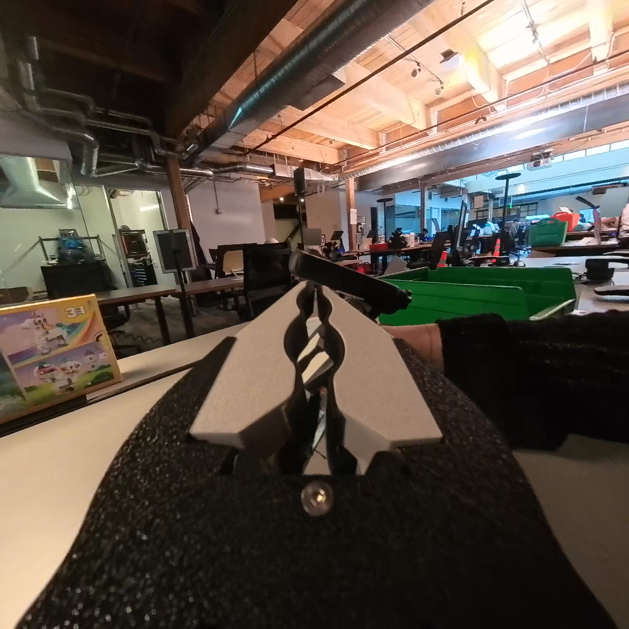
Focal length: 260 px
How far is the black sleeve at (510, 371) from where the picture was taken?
232 mm.
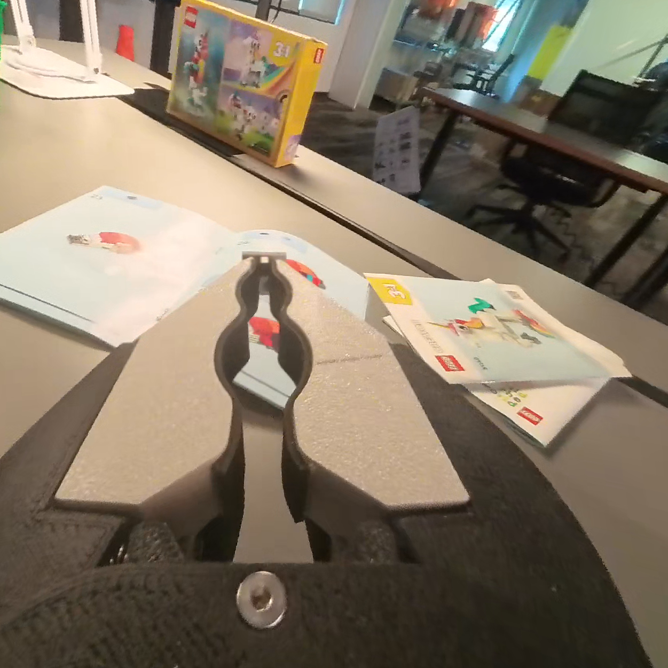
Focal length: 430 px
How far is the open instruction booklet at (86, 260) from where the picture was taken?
260 mm.
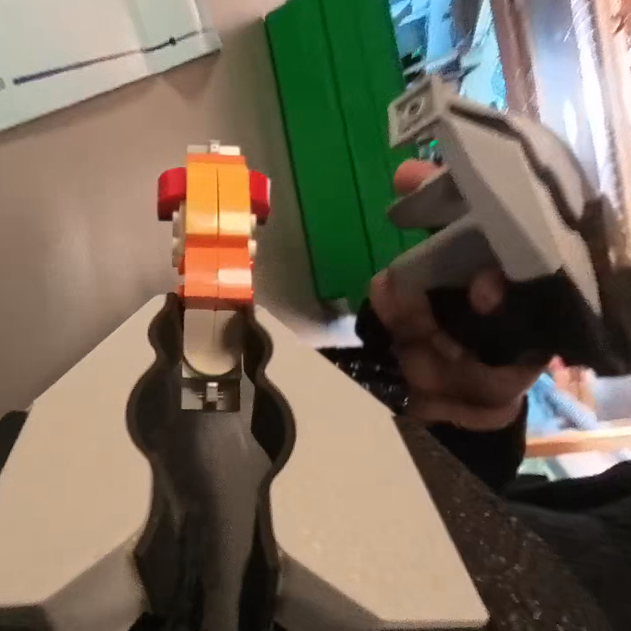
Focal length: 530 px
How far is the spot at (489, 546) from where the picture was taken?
76 mm.
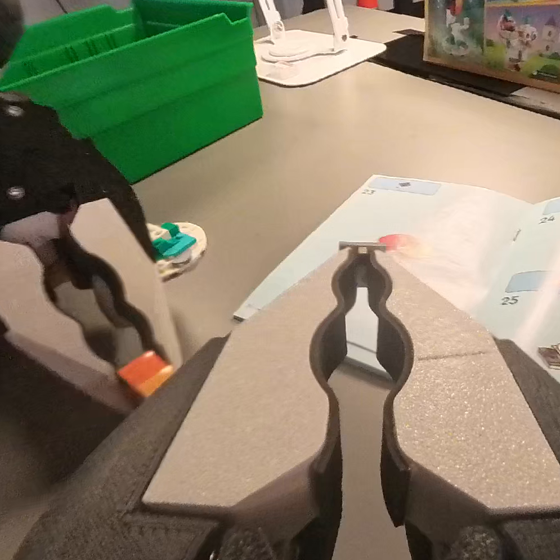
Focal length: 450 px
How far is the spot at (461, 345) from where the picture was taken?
88 mm.
